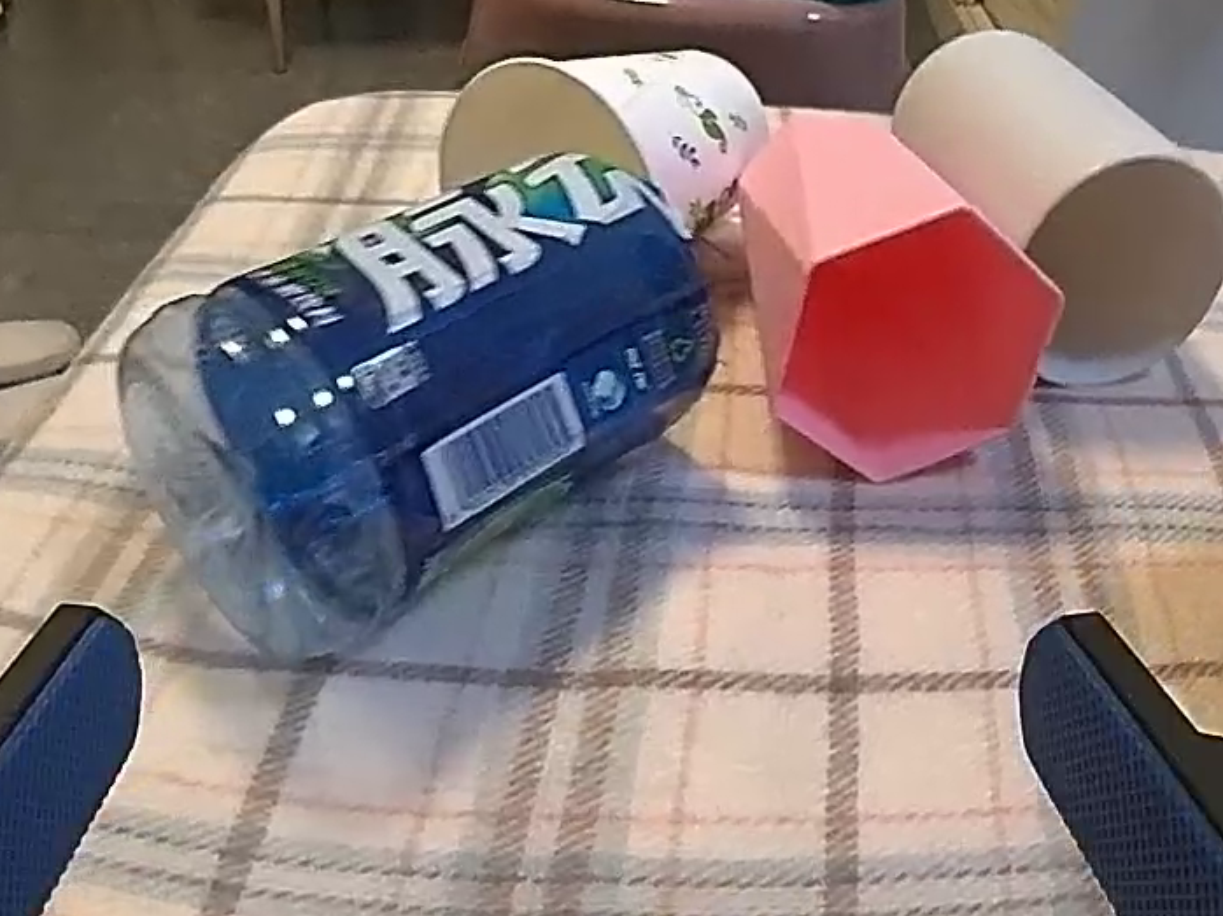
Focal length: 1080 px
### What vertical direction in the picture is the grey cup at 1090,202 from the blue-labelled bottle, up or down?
up

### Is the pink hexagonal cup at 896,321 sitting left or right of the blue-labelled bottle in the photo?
right

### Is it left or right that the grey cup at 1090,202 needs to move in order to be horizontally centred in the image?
left

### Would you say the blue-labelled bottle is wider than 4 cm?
yes

